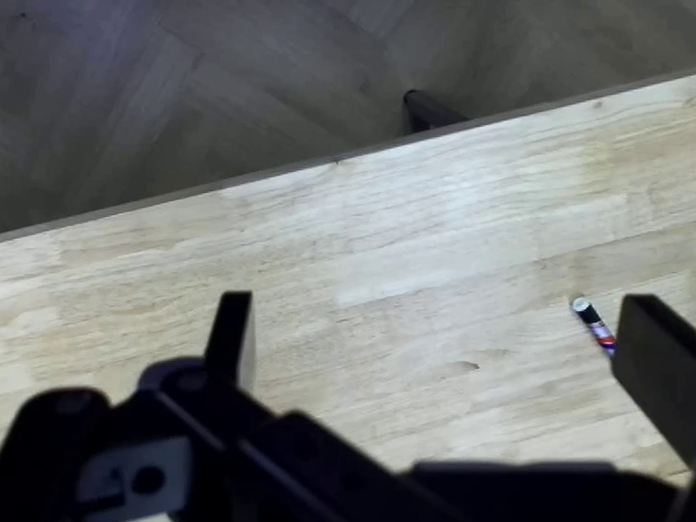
the spot at pixel (62,167) or the marker nearer camera: the marker
Distance (the spot at pixel (56,323), the spot at pixel (333,236)): 0.256 m
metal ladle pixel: metal ladle not found
